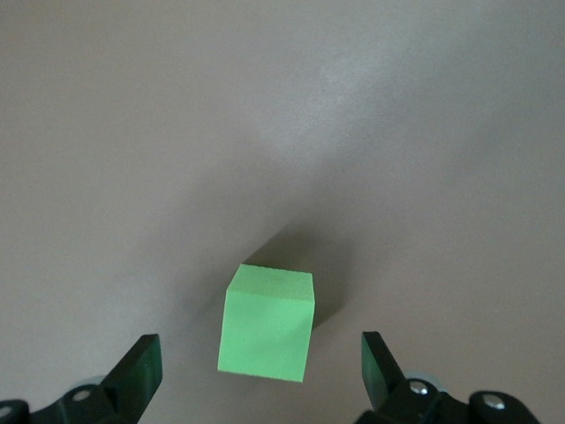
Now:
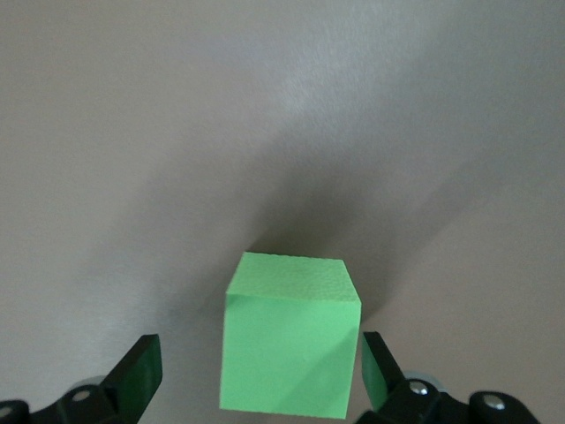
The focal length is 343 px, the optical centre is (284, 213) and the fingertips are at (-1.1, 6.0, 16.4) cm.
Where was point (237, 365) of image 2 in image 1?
[231, 339]
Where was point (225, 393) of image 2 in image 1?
[221, 359]
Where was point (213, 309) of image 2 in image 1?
[216, 303]
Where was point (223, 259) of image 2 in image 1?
[225, 268]
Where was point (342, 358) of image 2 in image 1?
[301, 339]
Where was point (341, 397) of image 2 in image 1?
[299, 366]
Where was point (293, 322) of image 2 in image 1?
[269, 313]
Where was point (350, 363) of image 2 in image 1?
[306, 343]
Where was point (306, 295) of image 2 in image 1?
[279, 296]
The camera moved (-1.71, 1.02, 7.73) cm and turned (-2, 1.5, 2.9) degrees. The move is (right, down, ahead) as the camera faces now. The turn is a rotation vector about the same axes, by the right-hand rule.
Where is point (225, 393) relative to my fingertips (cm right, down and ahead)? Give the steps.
Match in image 1: (221, 359)
Lens distortion: small
Corrected for the turn = (221, 359) rotated by (2, -1.5, -2.9) degrees = (220, 349)
Disparity in y = 349 - 393 = -44 px
Pixels from centre = 349 - 213 = 136 px
Depth = (focal length * move down - pixels from centre * move ahead) / disparity = (343 * 1.02 - 136 * 7.73) / (-44) = (349.86 - 1051.28) / (-44) = -701.42 / (-44) = 15.9 cm
Right of the camera = (x - centre x) * depth / focal length = (225 - 284) * 15.9 / 343 = -2.7 cm
Down from the camera = (y - centre y) * depth / focal length = (393 - 213) * 15.9 / 343 = 8.3 cm
From the fingertips = (right, down, depth) - fingertips = (-2.7, 8.3, 15.9) - (-1.1, 6.0, 16.4) = (-1.6, 2.3, -0.5) cm
Between the fingers? no
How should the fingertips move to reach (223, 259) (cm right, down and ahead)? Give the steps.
Match in image 1: (225, 268)
Lens distortion: small
Corrected for the turn = (225, 268) rotated by (2, -1.5, -2.9) degrees = (219, 259)
Disparity in x = 219 - 223 = -4 px, too small to triangulate
Estimated depth ≈ 21.1 cm
Right of the camera = (x - centre x) * depth / focal length = (223 - 284) * 21.1 / 343 = -3.8 cm
Down from the camera = (y - centre y) * depth / focal length = (259 - 213) * 21.1 / 343 = 2.8 cm
From the fingertips = (right, down, depth) - fingertips = (-3.8, 2.8, 21.1) - (-1.1, 6.0, 16.4) = (-2.7, -3.2, 4.7) cm
Between the fingers? no
